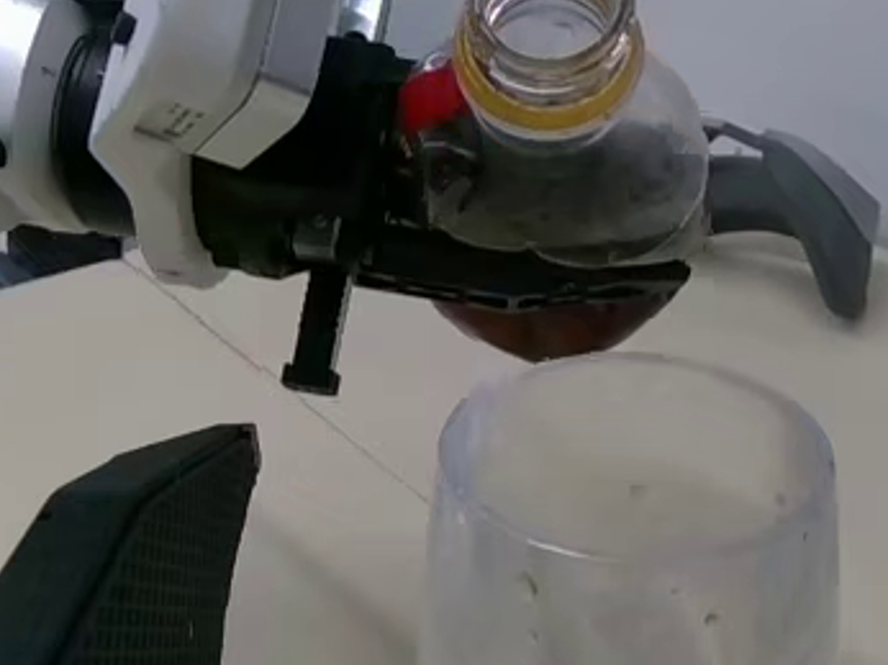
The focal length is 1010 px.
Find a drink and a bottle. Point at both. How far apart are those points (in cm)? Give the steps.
Drink: at (547, 317), depth ≈ 22.3 cm
Bottle: at (547, 157), depth ≈ 17.2 cm
Difference in the image plane ≈ 2.5 cm
Depth difference = 22.3 − 17.2 = 5.1 cm
Total distance = √(difference in the image plane² + depth difference²) = √(2.5² + 5.1²) = 5.7 cm
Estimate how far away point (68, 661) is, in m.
0.062
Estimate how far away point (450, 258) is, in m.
0.209
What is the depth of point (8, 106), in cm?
20.4
